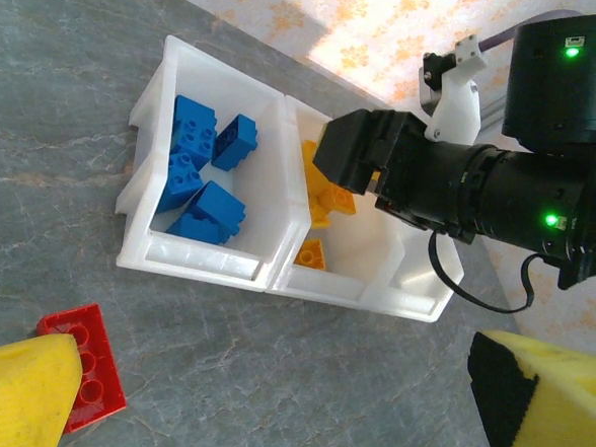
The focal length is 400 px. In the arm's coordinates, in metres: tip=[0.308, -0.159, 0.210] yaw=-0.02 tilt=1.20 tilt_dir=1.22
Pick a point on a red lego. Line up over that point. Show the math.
Red lego: pixel (101, 397)
Where the gripper would land: (51, 433)
Error right in the picture ≈ 0.017 m
Error up in the picture ≈ 0.017 m
Picture right, in the arm's axes = (cos(yaw), sin(yaw)) = (cos(-0.02), sin(-0.02)) = (1.000, -0.020)
Picture up, in the arm's axes = (-sin(yaw), cos(yaw)) = (0.020, 1.000)
Move = error right × picture right + error up × picture up = 0.017 × (1.000, -0.020) + 0.017 × (0.020, 1.000) = (0.017, 0.017) m
New position = tip + move = (0.308, -0.159) + (0.017, 0.017) = (0.325, -0.142) m
Distance to move = √(0.017² + 0.017²) = 0.024 m
Lined up before the move (within 0.02 m)? 0.024 ≥ 0.02, so no
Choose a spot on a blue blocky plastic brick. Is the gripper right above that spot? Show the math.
Blue blocky plastic brick: pixel (236, 141)
Where the gripper would land: (51, 433)
Error right in the picture ≈ 0.076 m
Error up in the picture ≈ 0.232 m
Picture right, in the arm's axes = (cos(yaw), sin(yaw)) = (cos(-0.02), sin(-0.02)) = (1.000, -0.020)
Picture up, in the arm's axes = (-sin(yaw), cos(yaw)) = (0.020, 1.000)
Move = error right × picture right + error up × picture up = 0.076 × (1.000, -0.020) + 0.232 × (0.020, 1.000) = (0.081, 0.230) m
New position = tip + move = (0.308, -0.159) + (0.081, 0.230) = (0.389, 0.071) m
Distance to move = √(0.081² + 0.230²) = 0.244 m
Lined up (within 0.02 m)? 0.244 ≥ 0.02, so no
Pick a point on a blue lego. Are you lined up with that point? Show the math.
Blue lego: pixel (189, 227)
Where the gripper would land: (51, 433)
Error right in the picture ≈ 0.048 m
Error up in the picture ≈ 0.136 m
Picture right, in the arm's axes = (cos(yaw), sin(yaw)) = (cos(-0.02), sin(-0.02)) = (1.000, -0.020)
Picture up, in the arm's axes = (-sin(yaw), cos(yaw)) = (0.020, 1.000)
Move = error right × picture right + error up × picture up = 0.048 × (1.000, -0.020) + 0.136 × (0.020, 1.000) = (0.051, 0.135) m
New position = tip + move = (0.308, -0.159) + (0.051, 0.135) = (0.359, -0.024) m
Distance to move = √(0.051² + 0.135²) = 0.144 m
Lined up (within 0.02 m)? 0.144 ≥ 0.02, so no
